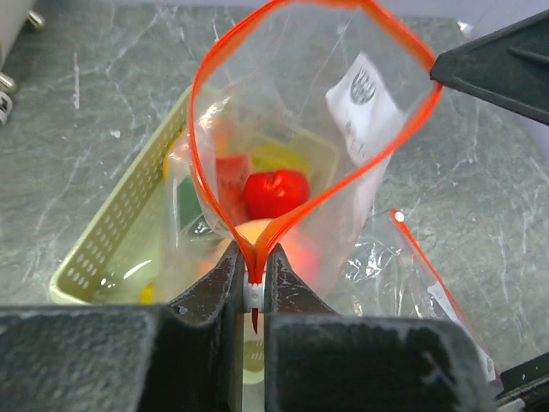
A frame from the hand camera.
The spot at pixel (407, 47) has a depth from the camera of 20.4 centimeters.
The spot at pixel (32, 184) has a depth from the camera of 39.8 centimeters.
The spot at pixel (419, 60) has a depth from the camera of 19.7 centimeters.
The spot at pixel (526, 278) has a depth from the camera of 52.3 centimeters.
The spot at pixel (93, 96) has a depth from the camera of 47.0 centimeters.
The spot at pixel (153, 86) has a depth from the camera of 50.2 centimeters.
